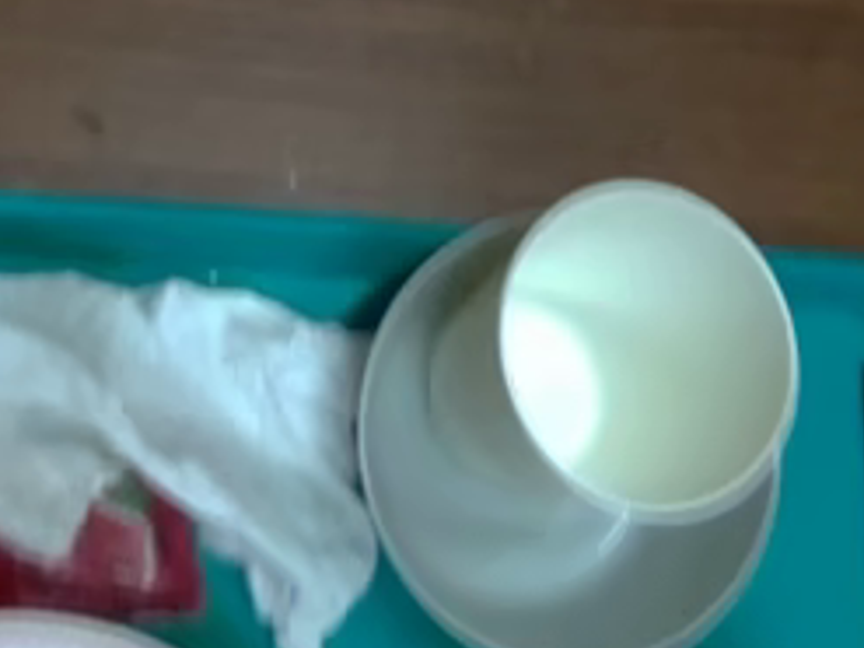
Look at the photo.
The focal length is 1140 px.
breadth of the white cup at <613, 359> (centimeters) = 8
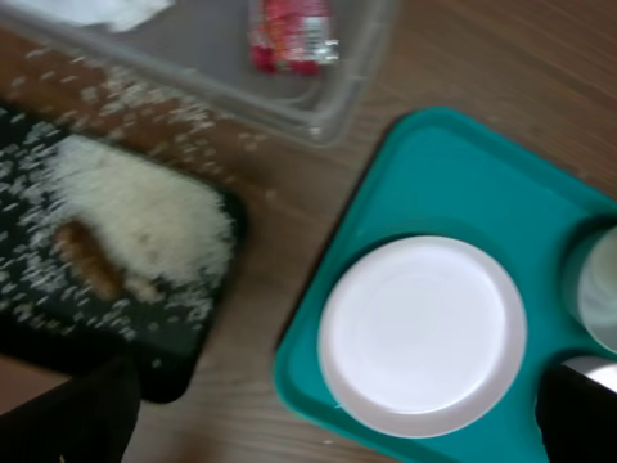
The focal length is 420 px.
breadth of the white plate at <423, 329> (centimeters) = 19
